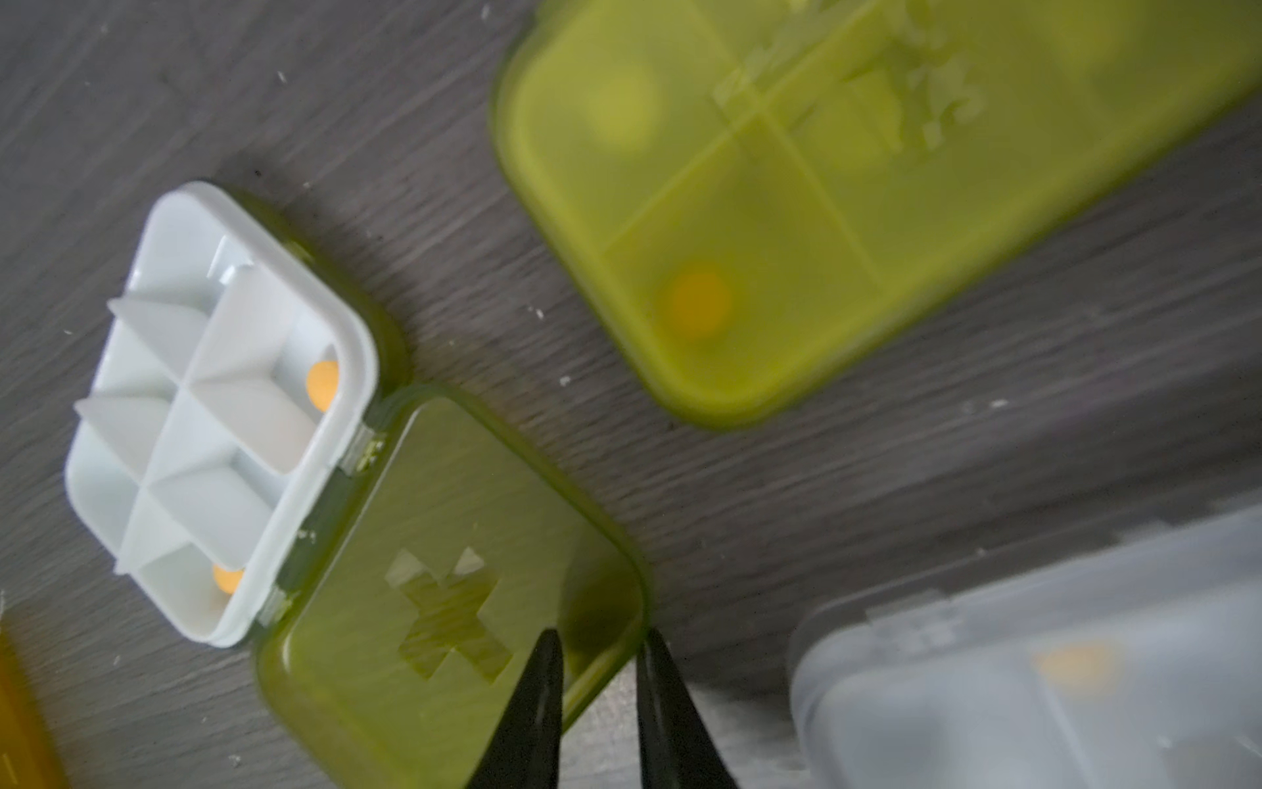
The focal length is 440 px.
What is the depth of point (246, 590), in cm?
10.8
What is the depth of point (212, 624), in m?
0.113
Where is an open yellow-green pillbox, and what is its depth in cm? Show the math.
Pixel: (204, 424)
Edges: (200, 641), (435, 384)
Span in pixels = √((435 − 200)² + (641 − 384)²) = 348 px
True span ≈ 8.9 cm
Depth = focal length × true span ÷ span in pixels = 440 × 8.9 ÷ 348 = 11.3 cm
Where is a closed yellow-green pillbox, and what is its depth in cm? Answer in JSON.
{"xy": [821, 172], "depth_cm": 7.1}
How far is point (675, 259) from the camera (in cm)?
7.6
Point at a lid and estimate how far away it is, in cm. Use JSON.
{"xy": [451, 567], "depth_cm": 10.6}
